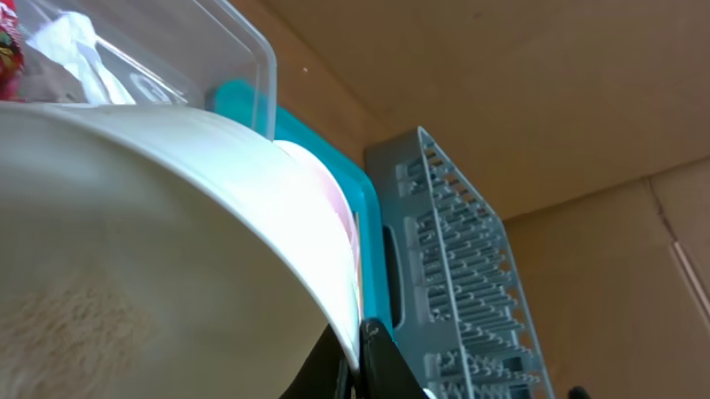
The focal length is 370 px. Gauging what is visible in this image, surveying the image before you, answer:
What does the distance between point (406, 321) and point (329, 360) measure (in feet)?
1.454

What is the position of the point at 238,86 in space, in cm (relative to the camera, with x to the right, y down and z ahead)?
(-12.5, -12.0, 39.7)

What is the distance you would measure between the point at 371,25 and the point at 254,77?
0.342 metres

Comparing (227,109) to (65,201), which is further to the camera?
(227,109)

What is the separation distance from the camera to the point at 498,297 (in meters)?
0.738

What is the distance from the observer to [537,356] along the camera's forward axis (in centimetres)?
79.8

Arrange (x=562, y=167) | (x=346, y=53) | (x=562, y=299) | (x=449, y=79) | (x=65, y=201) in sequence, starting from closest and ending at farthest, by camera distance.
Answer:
(x=65, y=201) < (x=346, y=53) < (x=449, y=79) < (x=562, y=167) < (x=562, y=299)

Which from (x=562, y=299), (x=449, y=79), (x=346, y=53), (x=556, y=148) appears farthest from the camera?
(x=562, y=299)

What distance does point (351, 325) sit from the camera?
0.079m

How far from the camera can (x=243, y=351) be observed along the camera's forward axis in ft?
0.406

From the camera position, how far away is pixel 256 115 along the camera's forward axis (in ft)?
0.917

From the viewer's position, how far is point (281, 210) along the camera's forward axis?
0.080 m

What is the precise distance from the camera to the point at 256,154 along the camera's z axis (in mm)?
92

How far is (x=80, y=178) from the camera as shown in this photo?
102 millimetres

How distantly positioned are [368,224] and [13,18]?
1.405ft

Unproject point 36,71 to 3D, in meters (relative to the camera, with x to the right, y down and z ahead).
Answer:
(-0.182, -0.073, 0.211)

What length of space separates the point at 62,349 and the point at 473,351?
25.49 inches

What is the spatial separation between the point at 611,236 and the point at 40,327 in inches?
47.83

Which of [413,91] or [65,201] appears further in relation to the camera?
[413,91]

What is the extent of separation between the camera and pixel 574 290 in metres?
1.029

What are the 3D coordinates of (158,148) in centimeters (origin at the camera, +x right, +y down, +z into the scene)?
(-3.6, -0.9, 6.8)

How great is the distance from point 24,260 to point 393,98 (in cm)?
66.7

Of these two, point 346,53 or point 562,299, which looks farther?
point 562,299
